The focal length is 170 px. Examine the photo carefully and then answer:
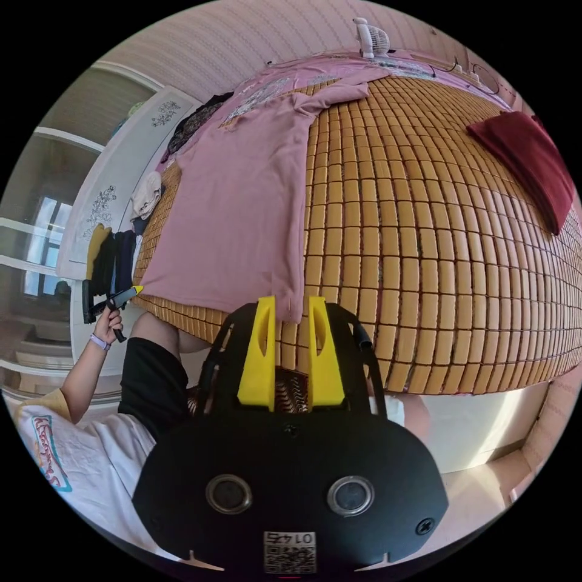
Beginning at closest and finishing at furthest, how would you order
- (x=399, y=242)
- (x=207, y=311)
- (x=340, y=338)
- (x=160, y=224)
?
(x=340, y=338) → (x=399, y=242) → (x=207, y=311) → (x=160, y=224)

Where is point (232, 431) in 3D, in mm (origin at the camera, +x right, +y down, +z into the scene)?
(-20, 43, 42)

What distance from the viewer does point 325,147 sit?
0.21 m

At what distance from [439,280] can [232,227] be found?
294 millimetres

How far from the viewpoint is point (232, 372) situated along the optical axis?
68mm

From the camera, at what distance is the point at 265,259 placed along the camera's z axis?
225 mm

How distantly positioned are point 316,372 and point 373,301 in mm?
129

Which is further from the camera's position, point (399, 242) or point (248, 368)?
point (399, 242)

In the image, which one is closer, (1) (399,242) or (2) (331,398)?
(2) (331,398)

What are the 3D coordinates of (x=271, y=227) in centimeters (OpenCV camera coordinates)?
(-3.1, -9.8, 22.6)

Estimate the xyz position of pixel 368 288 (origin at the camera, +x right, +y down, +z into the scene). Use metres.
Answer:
(0.080, -0.009, 0.173)

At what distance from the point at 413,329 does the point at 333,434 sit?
0.502ft

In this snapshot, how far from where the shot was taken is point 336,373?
67mm

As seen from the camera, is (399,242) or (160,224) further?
(160,224)

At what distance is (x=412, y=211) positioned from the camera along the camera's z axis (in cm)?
15.6

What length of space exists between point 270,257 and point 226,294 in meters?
0.09

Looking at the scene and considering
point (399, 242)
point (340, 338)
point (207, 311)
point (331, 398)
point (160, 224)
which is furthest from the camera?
point (160, 224)

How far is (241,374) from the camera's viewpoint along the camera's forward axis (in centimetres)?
6.7

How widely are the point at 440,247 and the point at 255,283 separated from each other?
232mm

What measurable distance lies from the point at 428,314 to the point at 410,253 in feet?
0.22

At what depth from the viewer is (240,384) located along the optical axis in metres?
0.06

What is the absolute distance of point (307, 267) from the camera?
20.8cm

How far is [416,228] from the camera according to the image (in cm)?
15.3
